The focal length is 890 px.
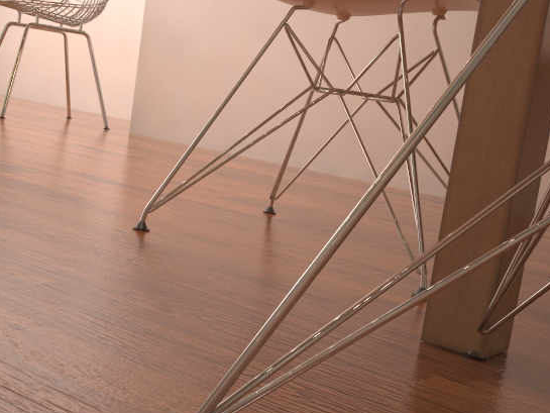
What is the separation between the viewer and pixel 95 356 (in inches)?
31.0

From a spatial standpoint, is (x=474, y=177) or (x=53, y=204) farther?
(x=53, y=204)

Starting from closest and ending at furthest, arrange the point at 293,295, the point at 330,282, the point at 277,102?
the point at 293,295 → the point at 330,282 → the point at 277,102

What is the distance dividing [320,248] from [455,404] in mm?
744

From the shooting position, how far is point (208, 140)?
3454mm

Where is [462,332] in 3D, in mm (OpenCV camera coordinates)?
(207, 139, 984)

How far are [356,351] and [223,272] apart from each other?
1.12ft

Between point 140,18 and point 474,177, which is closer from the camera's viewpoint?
point 474,177

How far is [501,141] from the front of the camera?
0.95m

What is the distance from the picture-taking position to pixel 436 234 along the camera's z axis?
195cm

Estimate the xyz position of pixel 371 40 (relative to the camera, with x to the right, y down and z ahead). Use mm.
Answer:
(326, -557, 3020)

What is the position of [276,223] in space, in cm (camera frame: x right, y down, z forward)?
(0, 3, 176)

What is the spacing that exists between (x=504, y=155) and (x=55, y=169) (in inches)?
54.5

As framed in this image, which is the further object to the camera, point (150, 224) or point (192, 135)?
point (192, 135)

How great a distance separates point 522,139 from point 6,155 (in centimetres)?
161

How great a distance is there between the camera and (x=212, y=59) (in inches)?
135

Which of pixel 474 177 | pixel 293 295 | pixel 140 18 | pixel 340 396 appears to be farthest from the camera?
pixel 140 18

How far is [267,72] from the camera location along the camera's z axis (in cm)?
328

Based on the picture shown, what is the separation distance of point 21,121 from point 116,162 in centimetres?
114

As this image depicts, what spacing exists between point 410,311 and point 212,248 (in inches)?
14.3

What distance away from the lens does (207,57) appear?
3.45 meters

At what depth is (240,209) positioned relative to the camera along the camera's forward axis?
6.19 feet

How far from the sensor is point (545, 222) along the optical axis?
0.56 meters
